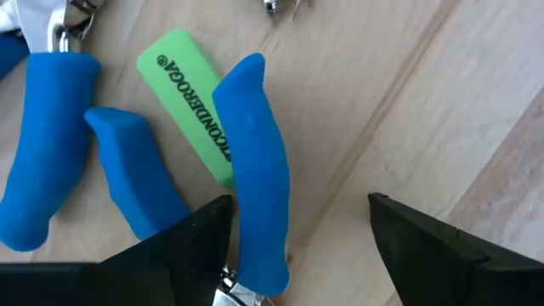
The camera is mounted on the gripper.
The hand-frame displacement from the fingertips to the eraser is 4.2 cm left, 4.8 cm up and 0.1 cm forward.
